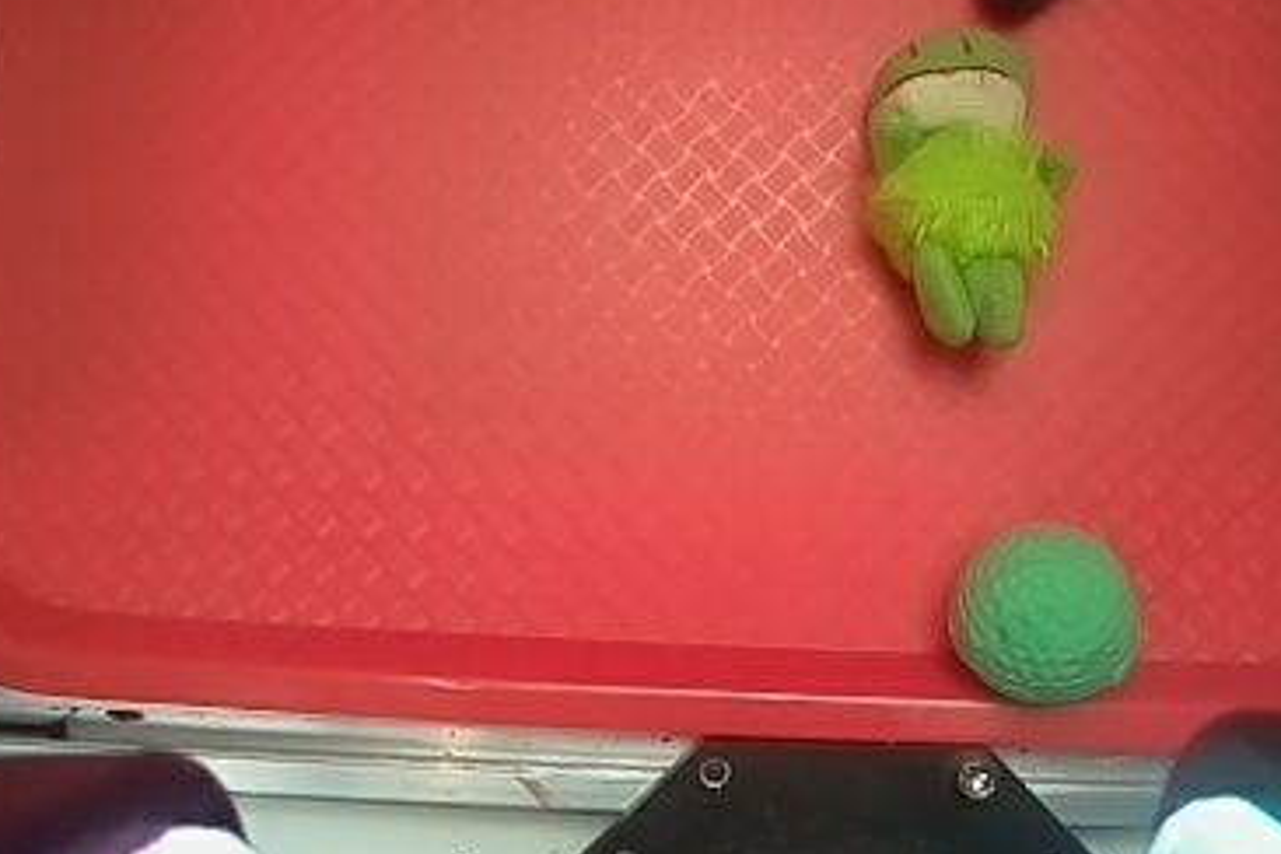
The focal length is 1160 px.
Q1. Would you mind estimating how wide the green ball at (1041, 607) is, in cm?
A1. Close to 4.0cm.

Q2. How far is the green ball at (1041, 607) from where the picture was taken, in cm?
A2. The depth is 24.8cm.

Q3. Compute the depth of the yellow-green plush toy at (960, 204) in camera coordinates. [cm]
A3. About 25.3cm from the camera.

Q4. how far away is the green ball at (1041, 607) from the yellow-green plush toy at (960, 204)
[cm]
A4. 8.9cm or so.

